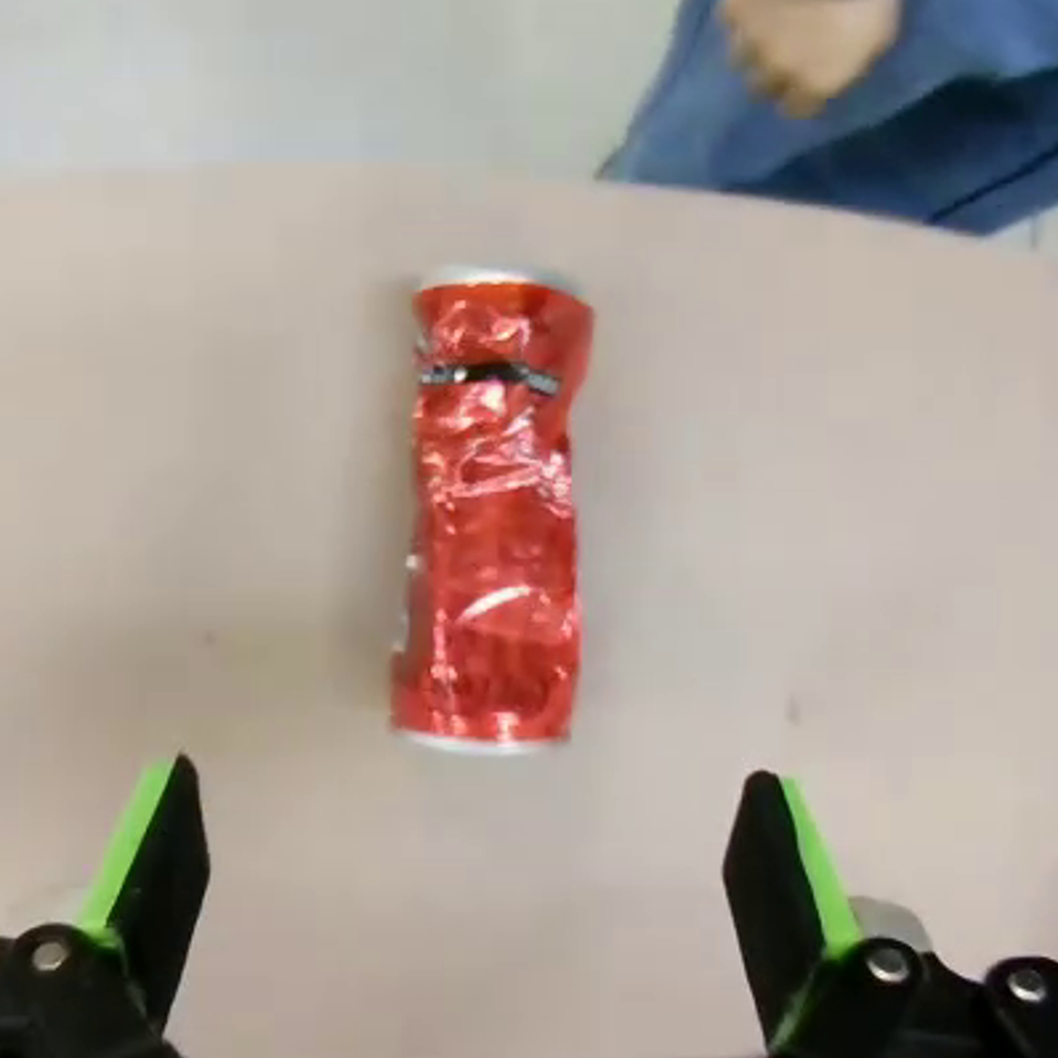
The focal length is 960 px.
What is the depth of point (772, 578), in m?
0.302
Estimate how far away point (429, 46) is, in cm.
108.6
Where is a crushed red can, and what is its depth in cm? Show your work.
Pixel: (487, 652)
Edge pixels: (479, 751), (511, 271)
Size in pixels = sqrt((511 - 479)^2 + (751 - 271)^2) = 481 px
Physical size: about 12.8 cm
Depth = focal length * physical size / size in pixels = 960 * 12.8 / 481 = 25.5 cm
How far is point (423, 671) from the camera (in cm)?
25.1
